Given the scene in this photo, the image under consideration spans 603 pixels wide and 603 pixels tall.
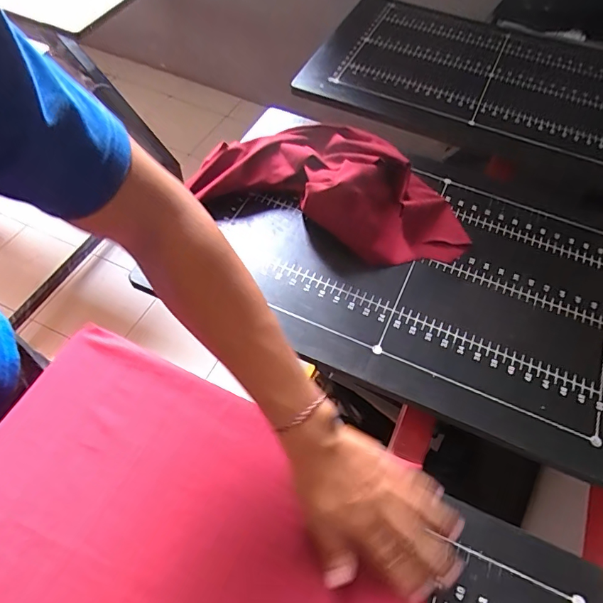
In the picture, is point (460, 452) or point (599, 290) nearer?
point (599, 290)

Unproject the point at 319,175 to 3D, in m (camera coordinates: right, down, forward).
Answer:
(0.025, -0.171, 0.624)

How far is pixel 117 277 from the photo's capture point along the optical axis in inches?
68.97

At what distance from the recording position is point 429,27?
1019 mm

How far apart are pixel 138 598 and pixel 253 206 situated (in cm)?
48.5

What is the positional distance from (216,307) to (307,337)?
176 mm

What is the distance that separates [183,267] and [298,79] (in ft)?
2.018

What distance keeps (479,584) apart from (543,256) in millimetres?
421

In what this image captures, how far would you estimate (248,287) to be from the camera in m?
0.394

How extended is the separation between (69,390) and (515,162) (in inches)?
30.27

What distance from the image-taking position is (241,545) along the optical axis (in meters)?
0.412

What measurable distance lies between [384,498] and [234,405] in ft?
0.589

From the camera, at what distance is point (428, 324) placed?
558 millimetres

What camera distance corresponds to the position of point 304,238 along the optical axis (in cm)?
63.4

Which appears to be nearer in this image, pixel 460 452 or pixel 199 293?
pixel 199 293

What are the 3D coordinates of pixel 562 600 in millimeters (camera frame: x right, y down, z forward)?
(235, 269, 404)

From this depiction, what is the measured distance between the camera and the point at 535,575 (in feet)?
1.359

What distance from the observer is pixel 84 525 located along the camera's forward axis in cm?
41.9

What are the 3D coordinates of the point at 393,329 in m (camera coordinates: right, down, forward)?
(0.112, 0.035, 0.555)

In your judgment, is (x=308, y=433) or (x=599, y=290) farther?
(x=599, y=290)

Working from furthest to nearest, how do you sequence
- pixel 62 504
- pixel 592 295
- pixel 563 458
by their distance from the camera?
pixel 592 295
pixel 563 458
pixel 62 504

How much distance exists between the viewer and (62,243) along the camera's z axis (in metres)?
1.817

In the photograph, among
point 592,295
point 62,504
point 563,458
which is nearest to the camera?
point 62,504
